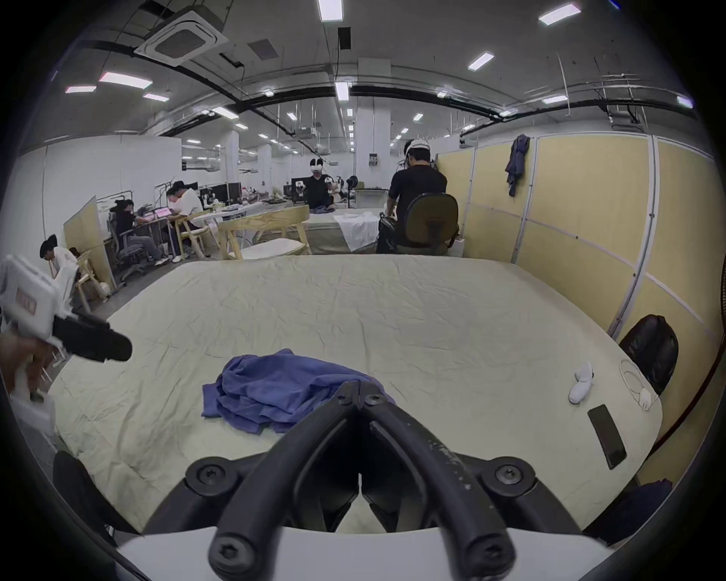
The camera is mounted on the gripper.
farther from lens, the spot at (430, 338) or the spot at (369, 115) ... spot at (369, 115)
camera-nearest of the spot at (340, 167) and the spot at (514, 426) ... spot at (514, 426)
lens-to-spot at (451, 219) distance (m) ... 1.36
